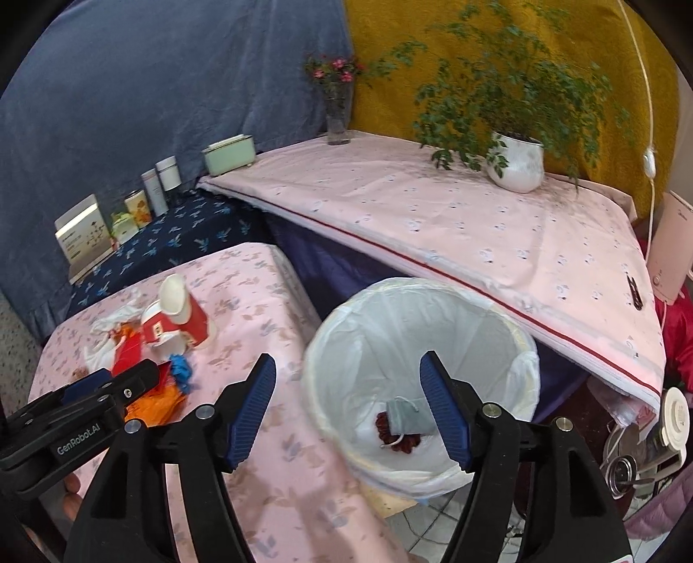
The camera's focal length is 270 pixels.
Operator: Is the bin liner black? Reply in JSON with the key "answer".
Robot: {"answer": "no"}
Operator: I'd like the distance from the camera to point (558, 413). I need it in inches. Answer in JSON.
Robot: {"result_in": 16.2}
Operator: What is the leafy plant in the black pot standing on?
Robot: The leafy plant's pot is white, not black, and it stands on a surface covered with a pale pink cloth.
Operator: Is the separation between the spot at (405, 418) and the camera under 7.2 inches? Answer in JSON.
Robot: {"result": false}
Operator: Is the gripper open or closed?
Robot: The gripper is open.
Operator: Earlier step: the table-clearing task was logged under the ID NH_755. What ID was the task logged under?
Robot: The task was logged under the ID NH_755.
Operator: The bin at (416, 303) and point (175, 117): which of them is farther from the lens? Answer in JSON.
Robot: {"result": "point (175, 117)"}
